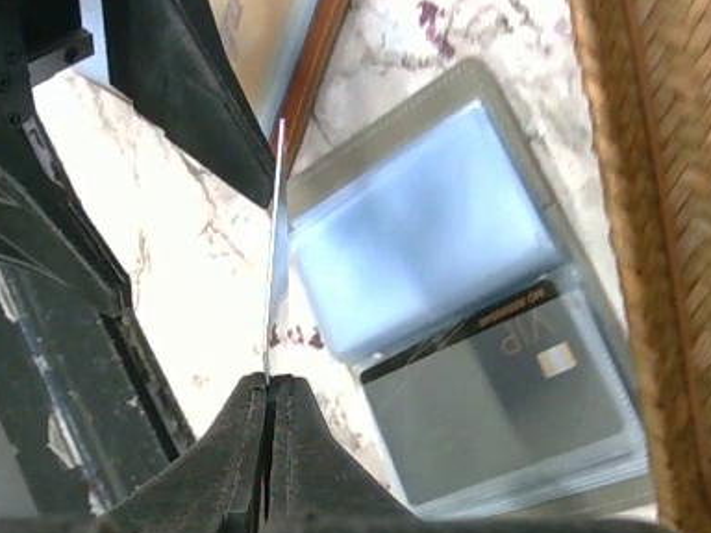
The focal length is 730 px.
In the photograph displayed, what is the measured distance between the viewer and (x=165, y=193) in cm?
35.4

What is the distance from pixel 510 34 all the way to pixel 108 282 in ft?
0.528

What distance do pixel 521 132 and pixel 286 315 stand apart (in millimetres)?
126

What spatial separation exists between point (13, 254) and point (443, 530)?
191 mm

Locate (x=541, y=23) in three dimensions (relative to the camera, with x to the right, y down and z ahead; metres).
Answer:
(0.062, -0.081, 0.251)

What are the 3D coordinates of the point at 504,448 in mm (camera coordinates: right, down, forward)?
(50, 62, 248)

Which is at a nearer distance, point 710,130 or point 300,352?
point 710,130

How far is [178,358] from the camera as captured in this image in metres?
0.355

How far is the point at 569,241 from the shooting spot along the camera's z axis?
0.248m

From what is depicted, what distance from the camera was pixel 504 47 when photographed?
0.258 m

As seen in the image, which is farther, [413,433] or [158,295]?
[158,295]

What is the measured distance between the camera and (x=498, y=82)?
260mm

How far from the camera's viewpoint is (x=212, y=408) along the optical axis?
1.130 ft

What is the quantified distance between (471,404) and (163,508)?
0.615 feet

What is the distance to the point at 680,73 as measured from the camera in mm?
227

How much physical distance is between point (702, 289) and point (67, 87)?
1.082 ft

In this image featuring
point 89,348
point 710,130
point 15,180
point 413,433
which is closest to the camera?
point 15,180

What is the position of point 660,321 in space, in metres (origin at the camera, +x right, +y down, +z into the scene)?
(0.084, 0.015, 0.204)

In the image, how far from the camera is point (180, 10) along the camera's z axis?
0.207 meters

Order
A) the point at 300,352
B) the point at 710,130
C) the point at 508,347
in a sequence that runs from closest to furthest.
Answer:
the point at 710,130, the point at 508,347, the point at 300,352

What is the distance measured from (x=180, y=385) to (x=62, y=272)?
0.571 ft

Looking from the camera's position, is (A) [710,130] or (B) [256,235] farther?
(B) [256,235]

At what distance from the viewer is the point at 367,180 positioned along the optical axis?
0.879 ft
